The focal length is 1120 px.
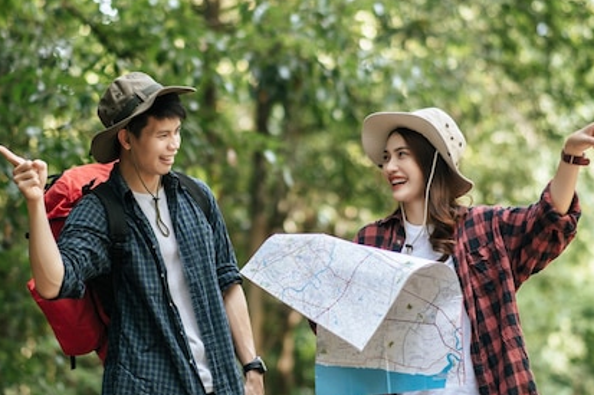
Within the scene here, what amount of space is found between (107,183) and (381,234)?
3.35 ft

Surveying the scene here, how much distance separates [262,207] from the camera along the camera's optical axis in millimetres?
13614

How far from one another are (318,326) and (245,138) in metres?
4.78

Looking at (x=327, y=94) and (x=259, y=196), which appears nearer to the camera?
(x=327, y=94)

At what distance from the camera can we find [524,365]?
12.2 ft

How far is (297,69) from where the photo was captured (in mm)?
8735

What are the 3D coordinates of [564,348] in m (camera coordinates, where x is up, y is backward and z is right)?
(-5.36, -39.59, 9.49)

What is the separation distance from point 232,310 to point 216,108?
7.85 m

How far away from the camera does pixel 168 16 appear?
25.7ft

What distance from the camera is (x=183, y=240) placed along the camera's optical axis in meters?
3.80

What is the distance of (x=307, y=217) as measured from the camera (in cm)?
1652

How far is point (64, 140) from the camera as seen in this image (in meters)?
6.62

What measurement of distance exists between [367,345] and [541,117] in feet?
35.3

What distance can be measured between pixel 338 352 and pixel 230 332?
1.25 ft

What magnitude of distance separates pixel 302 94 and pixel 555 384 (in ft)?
124

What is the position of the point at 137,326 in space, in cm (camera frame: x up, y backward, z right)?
(-42, -365, -52)

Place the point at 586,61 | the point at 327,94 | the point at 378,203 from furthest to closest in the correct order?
the point at 378,203 > the point at 586,61 > the point at 327,94

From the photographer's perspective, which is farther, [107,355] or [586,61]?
[586,61]

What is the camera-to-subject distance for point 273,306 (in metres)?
17.5

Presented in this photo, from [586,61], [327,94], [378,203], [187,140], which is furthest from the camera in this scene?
[378,203]

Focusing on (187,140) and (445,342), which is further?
(187,140)

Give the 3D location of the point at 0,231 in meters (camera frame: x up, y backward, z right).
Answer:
(-0.22, -7.25, -1.93)

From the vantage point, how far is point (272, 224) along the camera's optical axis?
50.6 feet
